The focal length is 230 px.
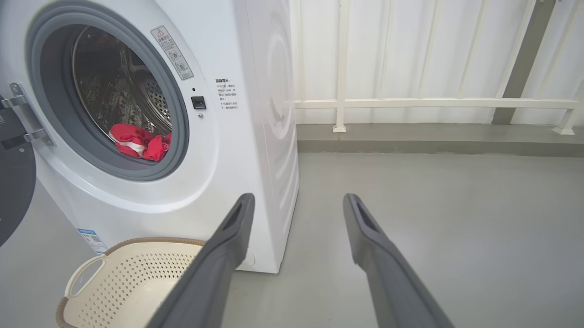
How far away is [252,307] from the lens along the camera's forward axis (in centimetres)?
56.6

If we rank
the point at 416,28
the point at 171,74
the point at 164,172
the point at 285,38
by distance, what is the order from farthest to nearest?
the point at 416,28 > the point at 285,38 > the point at 164,172 > the point at 171,74

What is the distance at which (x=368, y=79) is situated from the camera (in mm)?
1235

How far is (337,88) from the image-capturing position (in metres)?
1.229

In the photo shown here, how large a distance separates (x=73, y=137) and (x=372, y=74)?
1286 millimetres

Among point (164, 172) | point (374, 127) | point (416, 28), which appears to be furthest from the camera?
point (374, 127)

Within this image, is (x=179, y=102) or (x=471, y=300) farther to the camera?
(x=471, y=300)

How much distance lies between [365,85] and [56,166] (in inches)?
52.35

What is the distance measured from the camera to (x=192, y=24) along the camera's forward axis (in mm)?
312

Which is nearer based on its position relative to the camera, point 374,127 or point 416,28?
point 416,28

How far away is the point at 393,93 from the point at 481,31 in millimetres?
452

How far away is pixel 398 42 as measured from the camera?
3.656 feet

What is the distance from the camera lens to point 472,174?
3.268ft

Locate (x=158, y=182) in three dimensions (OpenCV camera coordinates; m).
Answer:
(-0.309, -0.001, 0.517)

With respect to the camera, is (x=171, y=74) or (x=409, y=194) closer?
(x=171, y=74)

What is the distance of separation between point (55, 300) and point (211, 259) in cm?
90.1

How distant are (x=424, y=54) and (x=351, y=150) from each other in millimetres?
603

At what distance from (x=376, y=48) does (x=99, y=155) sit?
4.159ft

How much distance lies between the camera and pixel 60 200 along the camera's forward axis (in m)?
0.581

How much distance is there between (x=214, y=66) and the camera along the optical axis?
339mm

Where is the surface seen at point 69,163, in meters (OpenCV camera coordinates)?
(-0.543, -0.049, 0.528)

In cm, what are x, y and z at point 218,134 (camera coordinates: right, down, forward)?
(-13.0, -8.8, 40.0)

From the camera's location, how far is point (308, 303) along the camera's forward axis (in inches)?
22.25
